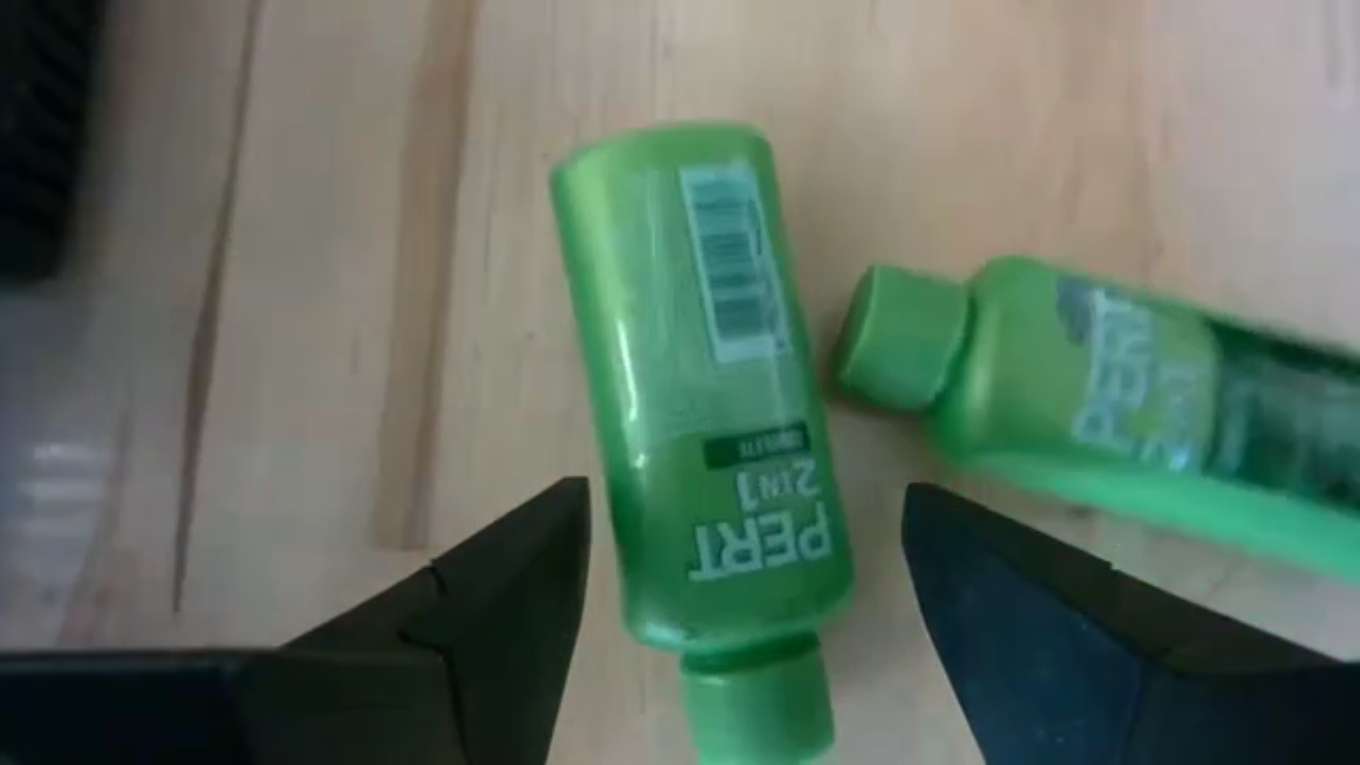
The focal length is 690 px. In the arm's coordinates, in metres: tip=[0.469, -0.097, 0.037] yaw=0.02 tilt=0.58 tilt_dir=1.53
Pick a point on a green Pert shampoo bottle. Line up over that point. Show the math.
Green Pert shampoo bottle: at (710, 421)
Going straight down, the gripper lands at: (749, 508)
Error right in the picture ≈ -0.007 m
Error up in the picture ≈ 0.011 m
Picture right, in the arm's axes = (cos(yaw), sin(yaw)) = (cos(0.02), sin(0.02)) = (1.000, 0.020)
Picture up, in the arm's axes = (-sin(yaw), cos(yaw)) = (-0.020, 1.000)
Move = error right · picture right + error up · picture up = -0.007 · (1.000, 0.020) + 0.011 · (-0.020, 1.000) = (-0.007, 0.011) m
Target = tip + move = (0.469, -0.097) + (-0.007, 0.011) = (0.462, -0.086) m
Distance to move = √((-0.007)² + 0.011²) = 0.013 m
Lined up before the move (within 0.02 m)? 0.013 < 0.02, so yes
